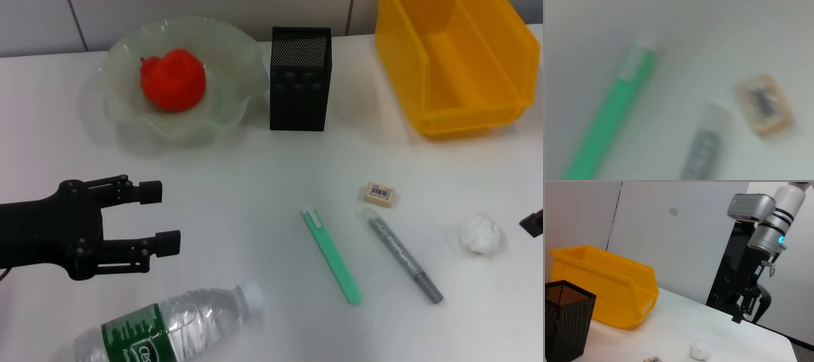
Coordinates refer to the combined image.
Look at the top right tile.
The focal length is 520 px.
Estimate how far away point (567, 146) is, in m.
0.319
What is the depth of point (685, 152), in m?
0.310
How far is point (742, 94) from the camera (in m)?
0.317
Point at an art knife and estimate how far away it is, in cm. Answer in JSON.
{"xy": [601, 139], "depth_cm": 31.3}
